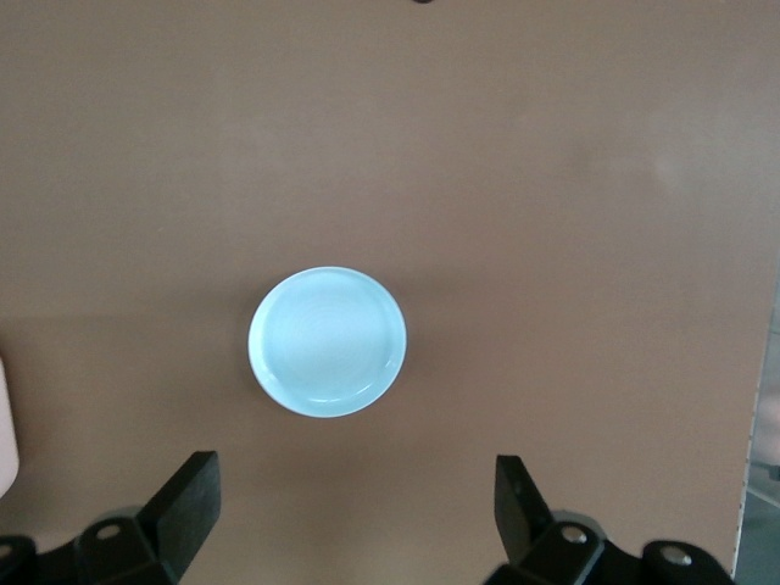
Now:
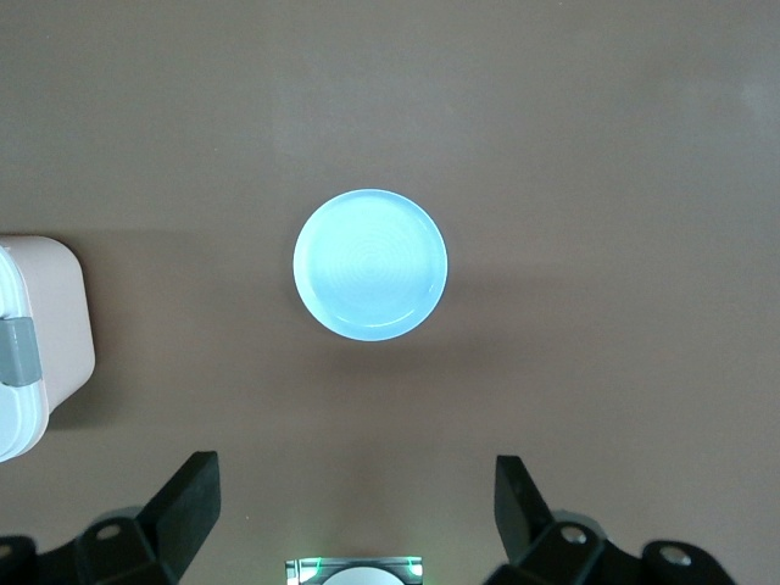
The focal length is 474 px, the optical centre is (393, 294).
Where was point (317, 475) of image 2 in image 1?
[278, 558]
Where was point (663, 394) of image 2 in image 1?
[606, 441]
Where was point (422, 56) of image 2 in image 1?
[373, 136]
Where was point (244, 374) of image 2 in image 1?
hidden
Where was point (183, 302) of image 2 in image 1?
[126, 390]
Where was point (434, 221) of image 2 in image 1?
[390, 293]
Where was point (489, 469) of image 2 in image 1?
[452, 530]
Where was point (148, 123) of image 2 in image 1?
[83, 203]
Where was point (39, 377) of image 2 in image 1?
out of view
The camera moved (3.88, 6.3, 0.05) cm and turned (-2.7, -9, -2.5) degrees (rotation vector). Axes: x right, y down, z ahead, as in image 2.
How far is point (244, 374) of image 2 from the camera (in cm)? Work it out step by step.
Match in image 1: hidden, so can't triangulate
Depth by eye ≈ 61.3 cm
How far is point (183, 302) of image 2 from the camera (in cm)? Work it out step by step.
Match in image 1: (126, 390)
Lens distortion: small
Without the rotation = (126, 390) rotated by (2.7, 9, 2.5) degrees = (215, 352)
Shift in y = 352 − 302 = 50 px
Pixels from centre = 352 − 294 = 58 px
Depth = (focal length × move down − pixels from centre × move ahead) ÷ shift = (474 × 6.3 − 58 × 0.05) ÷ 50 = (2986.2 − 2.9) ÷ 50 = 2983.3 ÷ 50 = 59.7 cm
